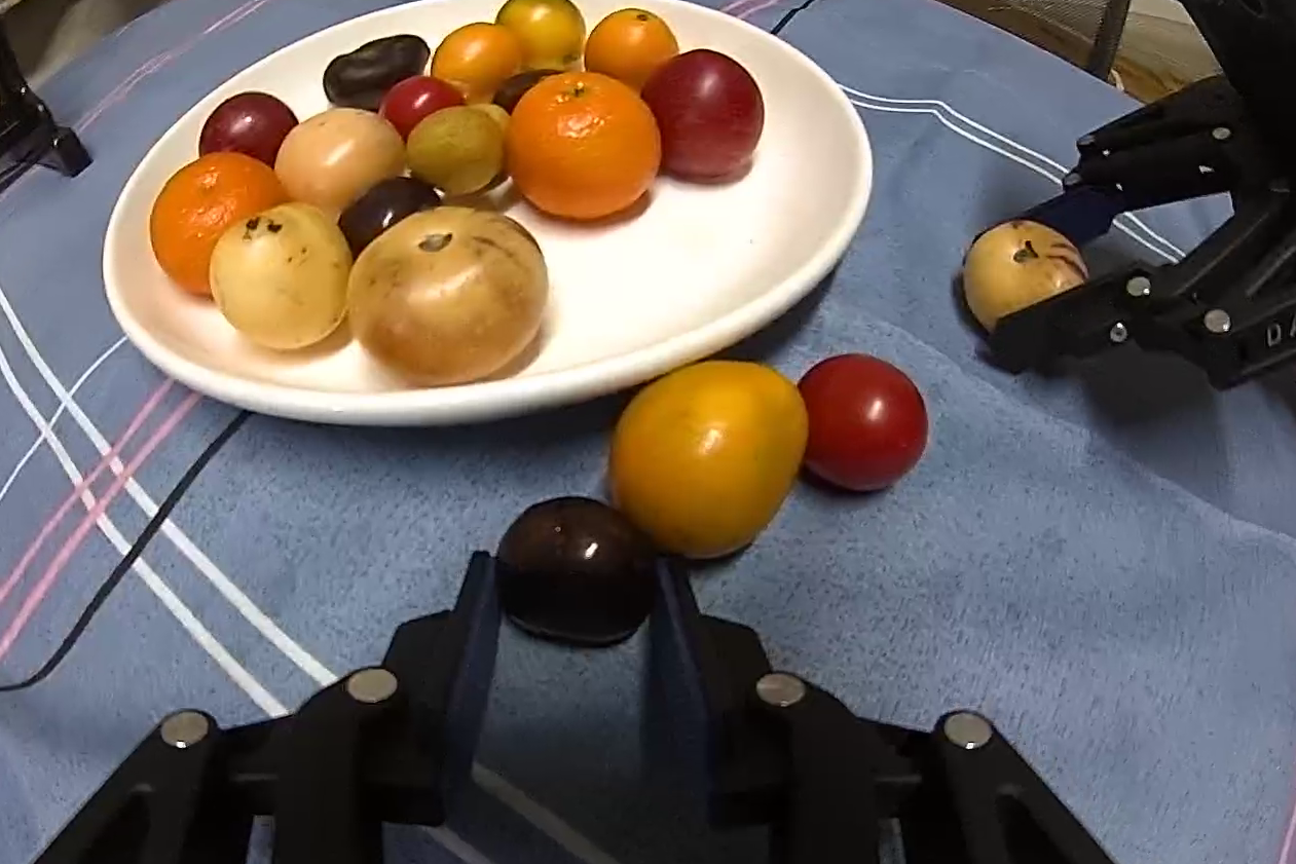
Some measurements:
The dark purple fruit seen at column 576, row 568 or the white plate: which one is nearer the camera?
the dark purple fruit
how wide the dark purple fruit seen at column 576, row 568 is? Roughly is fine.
0.03 m
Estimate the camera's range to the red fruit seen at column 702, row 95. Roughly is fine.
0.17 m
